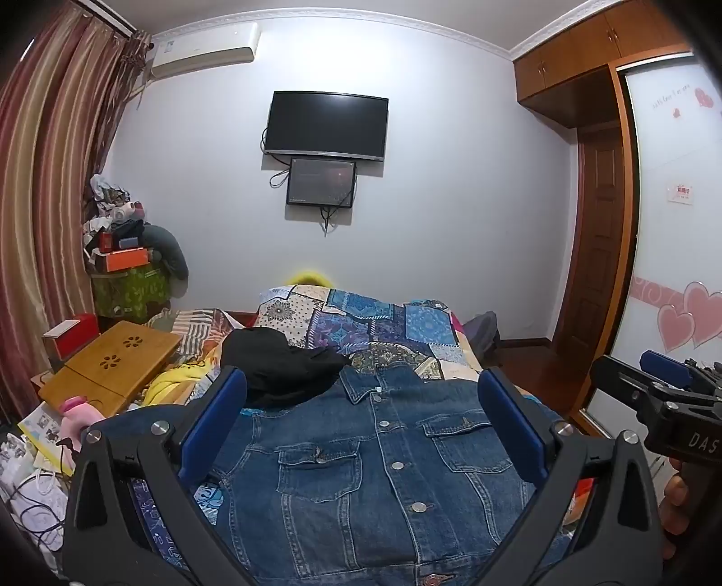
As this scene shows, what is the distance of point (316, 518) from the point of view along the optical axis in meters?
0.228

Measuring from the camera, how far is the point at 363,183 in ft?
5.387

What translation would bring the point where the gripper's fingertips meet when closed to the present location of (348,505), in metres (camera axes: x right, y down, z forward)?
(-0.014, 0.215, 0.120)

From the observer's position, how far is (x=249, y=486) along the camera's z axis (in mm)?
290

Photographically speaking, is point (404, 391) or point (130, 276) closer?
point (404, 391)

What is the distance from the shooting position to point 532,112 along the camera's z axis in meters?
1.598

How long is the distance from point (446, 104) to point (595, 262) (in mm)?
1646

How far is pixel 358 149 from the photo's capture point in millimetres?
1520

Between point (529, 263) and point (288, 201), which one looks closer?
point (288, 201)

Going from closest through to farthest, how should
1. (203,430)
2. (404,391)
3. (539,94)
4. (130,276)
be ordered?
(203,430)
(404,391)
(130,276)
(539,94)

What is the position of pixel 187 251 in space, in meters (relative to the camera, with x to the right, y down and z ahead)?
(-1.158, -0.259, 1.582)

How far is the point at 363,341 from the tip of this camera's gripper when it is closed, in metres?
0.635

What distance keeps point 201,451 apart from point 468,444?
0.384m

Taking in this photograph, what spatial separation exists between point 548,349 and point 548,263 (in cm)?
79.3

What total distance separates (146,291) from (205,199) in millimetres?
689

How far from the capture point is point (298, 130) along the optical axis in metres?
1.440

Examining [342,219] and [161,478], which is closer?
[161,478]

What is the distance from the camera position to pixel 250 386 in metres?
0.521

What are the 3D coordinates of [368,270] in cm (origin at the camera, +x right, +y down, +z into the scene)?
(5.2, -13.2, 179.8)

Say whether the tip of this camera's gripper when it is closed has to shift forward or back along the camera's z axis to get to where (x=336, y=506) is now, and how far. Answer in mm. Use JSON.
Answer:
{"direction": "forward", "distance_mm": 118}

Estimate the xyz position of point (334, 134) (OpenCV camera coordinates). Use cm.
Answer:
(-16.1, -94.1, 147.7)

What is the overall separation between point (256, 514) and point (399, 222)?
5.594ft

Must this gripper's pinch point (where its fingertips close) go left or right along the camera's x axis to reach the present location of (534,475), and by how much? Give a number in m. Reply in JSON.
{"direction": "right", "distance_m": 0.057}

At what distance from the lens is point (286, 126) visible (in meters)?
1.423

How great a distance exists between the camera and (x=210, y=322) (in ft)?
3.552

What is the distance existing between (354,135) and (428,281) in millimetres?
1081

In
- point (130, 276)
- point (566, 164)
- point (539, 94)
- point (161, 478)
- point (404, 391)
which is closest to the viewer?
point (161, 478)
